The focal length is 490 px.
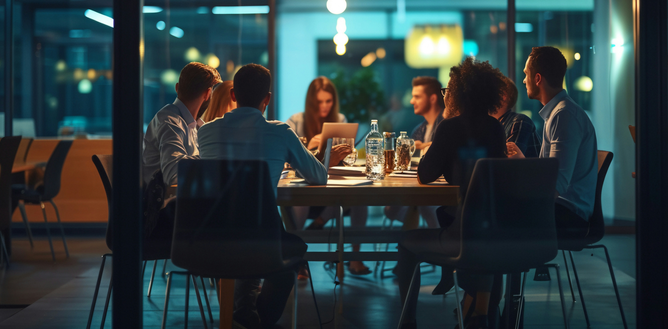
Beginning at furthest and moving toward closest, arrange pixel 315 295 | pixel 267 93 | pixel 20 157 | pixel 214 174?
pixel 20 157
pixel 315 295
pixel 267 93
pixel 214 174

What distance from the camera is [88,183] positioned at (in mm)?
4749

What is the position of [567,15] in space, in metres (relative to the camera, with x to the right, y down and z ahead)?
(1.53, -0.97, 3.21)

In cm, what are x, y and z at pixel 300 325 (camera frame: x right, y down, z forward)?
(-16, 78, 239)

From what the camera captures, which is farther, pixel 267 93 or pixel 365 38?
pixel 365 38

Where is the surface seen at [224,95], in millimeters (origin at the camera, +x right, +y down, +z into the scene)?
(-610, -383, 2741)

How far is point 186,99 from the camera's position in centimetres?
233

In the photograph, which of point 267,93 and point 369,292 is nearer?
point 267,93

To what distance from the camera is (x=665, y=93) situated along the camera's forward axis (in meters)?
1.79

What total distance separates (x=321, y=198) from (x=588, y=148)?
117 centimetres

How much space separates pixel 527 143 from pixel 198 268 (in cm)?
158

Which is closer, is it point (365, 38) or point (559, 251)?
point (559, 251)

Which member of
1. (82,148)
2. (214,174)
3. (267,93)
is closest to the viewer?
(214,174)

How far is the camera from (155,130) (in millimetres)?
2052

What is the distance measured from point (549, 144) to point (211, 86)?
5.22 feet

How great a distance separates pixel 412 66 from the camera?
17.9ft

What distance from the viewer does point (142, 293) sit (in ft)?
5.77

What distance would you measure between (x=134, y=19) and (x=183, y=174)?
1.85 ft

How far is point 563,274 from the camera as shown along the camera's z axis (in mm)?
2209

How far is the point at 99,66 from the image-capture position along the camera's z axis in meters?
4.68

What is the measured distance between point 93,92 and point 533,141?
395 centimetres

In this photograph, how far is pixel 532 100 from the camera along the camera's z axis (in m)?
2.41

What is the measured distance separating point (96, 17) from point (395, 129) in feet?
10.1
